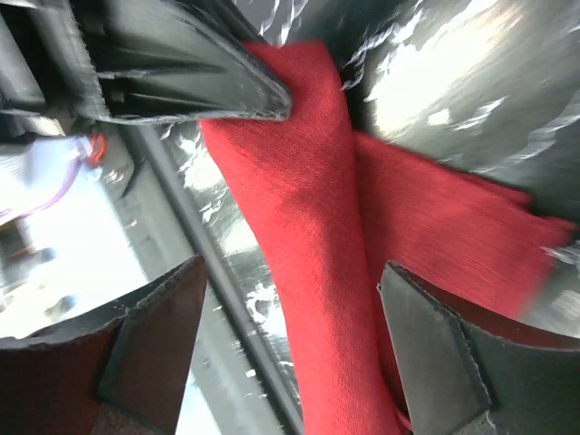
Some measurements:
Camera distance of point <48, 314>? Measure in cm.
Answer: Around 81.7 cm.
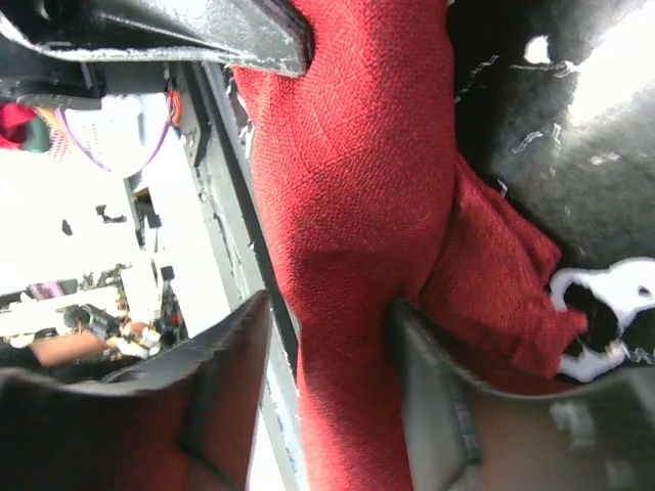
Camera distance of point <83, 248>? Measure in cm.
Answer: Around 268.1 cm.
